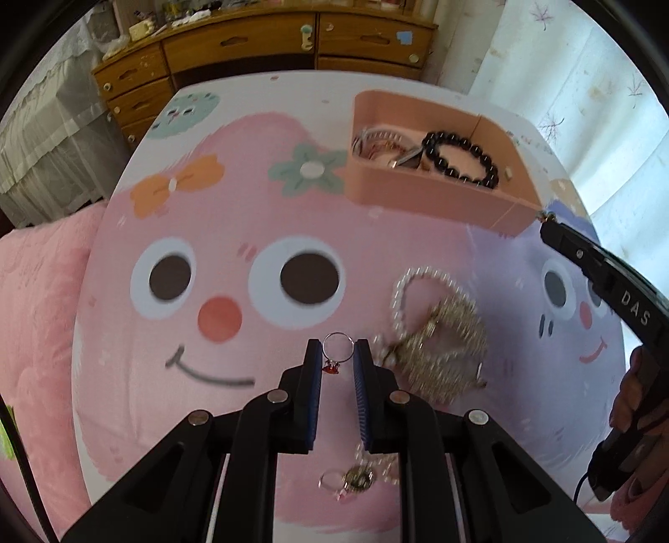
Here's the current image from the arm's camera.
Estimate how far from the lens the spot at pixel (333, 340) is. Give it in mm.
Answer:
About 166 millimetres.
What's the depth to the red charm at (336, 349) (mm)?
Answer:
The camera is 164 millimetres from the red charm at (336, 349).
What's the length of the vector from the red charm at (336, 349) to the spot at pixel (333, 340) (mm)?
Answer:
It's about 7 millimetres.
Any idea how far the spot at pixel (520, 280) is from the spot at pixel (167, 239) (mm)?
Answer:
Looks like 316 millimetres.
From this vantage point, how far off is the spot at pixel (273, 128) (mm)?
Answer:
I'd say 237 millimetres.
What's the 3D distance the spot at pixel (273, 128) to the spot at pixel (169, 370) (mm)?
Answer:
Straight line: 252 millimetres.
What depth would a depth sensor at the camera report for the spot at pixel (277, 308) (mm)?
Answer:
Roughly 172 millimetres from the viewpoint.
